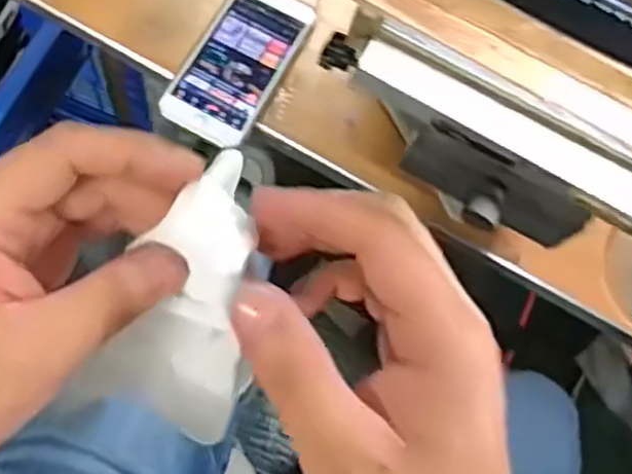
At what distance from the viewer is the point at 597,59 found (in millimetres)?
375

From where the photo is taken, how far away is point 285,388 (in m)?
0.245

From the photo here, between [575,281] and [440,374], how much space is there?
1.293ft

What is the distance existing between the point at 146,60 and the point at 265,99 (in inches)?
4.23

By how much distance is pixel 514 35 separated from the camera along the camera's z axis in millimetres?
384

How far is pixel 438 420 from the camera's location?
0.249 meters

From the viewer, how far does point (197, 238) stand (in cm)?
27.1

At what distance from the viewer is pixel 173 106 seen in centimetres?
57.6

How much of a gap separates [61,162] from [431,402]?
14.6cm

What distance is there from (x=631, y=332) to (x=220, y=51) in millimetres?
396

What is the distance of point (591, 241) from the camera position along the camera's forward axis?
611 millimetres

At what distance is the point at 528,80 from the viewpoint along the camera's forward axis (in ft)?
1.289

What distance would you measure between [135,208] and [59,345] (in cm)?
5.7

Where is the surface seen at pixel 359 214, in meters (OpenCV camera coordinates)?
(0.015, -0.010, 0.271)

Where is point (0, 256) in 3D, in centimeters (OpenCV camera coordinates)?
(-11.4, 0.6, 25.3)

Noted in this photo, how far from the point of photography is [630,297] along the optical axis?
60.6 centimetres

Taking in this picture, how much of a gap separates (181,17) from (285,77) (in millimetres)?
107

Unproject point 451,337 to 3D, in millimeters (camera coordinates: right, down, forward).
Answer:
(42, 29, 246)
